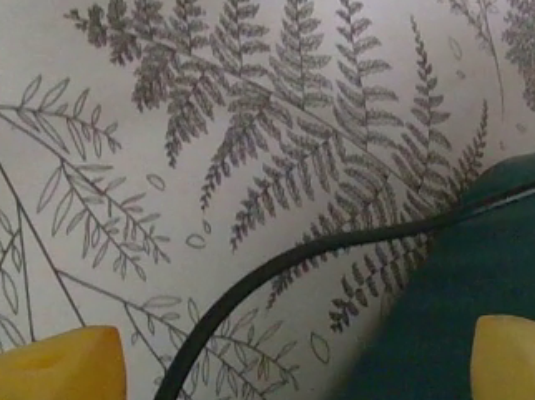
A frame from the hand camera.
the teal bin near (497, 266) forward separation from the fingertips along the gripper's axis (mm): 54
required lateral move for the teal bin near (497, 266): right
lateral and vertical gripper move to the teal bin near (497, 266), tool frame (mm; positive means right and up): 49, -28
